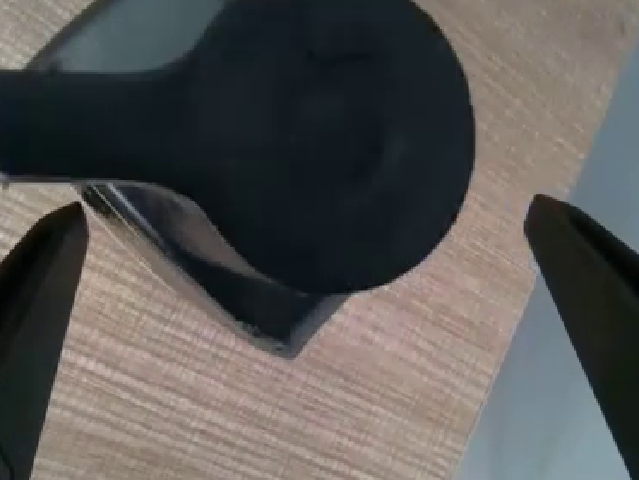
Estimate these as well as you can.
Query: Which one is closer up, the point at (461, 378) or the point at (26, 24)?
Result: the point at (26, 24)
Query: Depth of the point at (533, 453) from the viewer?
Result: 126.7 cm
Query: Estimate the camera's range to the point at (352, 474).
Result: 21.5 cm
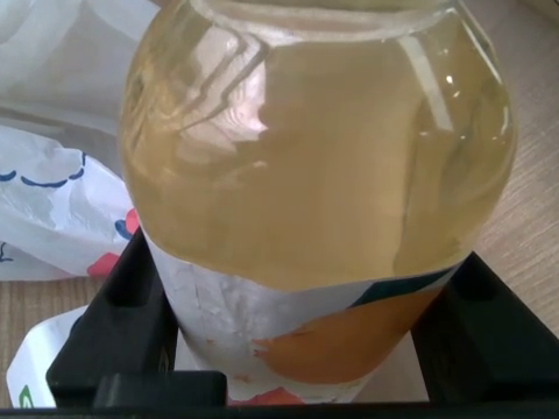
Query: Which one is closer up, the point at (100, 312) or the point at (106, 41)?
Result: the point at (100, 312)
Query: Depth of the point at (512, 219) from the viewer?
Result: 35.6 cm
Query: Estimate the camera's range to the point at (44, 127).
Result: 24.8 cm
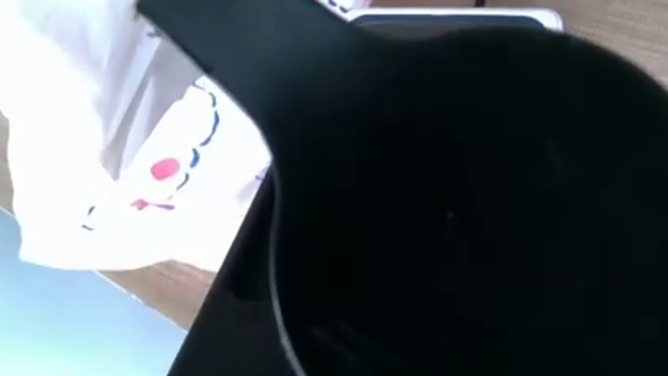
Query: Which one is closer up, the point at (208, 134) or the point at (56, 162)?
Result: the point at (208, 134)
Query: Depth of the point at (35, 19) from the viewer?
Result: 31.3 cm
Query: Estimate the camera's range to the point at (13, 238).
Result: 147.7 cm
